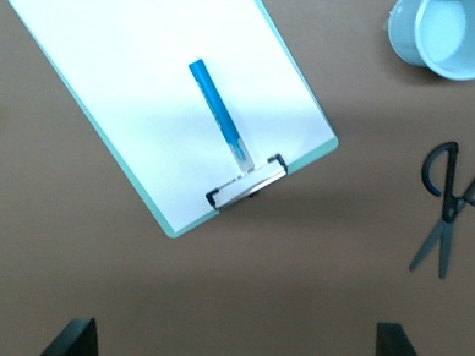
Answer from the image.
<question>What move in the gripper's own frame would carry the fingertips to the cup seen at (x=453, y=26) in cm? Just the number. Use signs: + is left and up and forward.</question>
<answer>(-20.0, 16.2, 34.0)</answer>
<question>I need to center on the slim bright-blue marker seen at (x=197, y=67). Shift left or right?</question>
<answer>left</answer>
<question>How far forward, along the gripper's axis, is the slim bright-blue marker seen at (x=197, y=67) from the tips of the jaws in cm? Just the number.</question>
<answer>33.8</answer>
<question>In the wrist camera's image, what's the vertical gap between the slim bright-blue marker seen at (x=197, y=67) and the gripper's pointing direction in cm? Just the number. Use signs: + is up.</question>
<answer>11.9</answer>
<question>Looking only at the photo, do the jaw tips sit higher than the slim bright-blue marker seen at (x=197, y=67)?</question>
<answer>no</answer>
